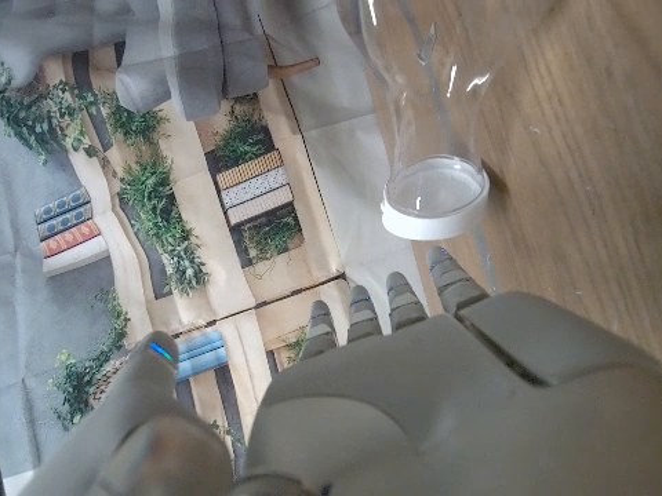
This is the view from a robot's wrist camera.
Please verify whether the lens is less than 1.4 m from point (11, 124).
Yes
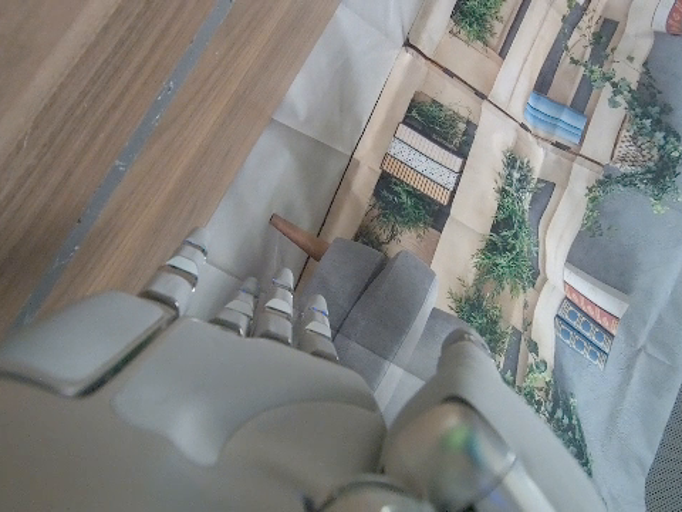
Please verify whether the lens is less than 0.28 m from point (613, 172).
No
